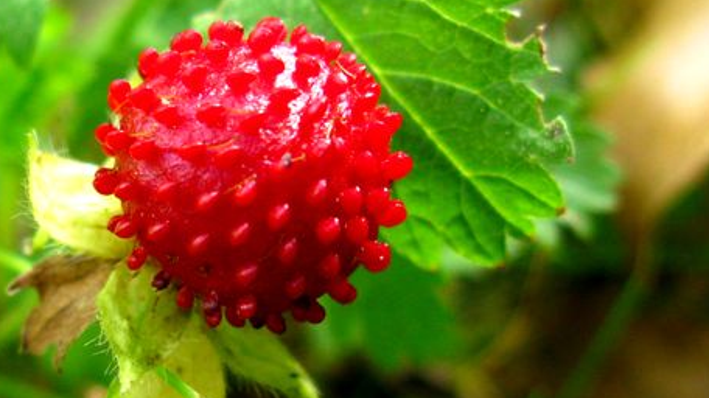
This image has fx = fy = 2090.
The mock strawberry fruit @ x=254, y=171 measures 1.2 centimeters across.
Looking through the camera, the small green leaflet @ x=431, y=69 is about 8.4 centimeters away.
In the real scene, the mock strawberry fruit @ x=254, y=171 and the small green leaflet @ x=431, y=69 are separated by 1.1 centimeters, point to point.
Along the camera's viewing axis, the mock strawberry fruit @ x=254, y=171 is 7.7 centimeters out.
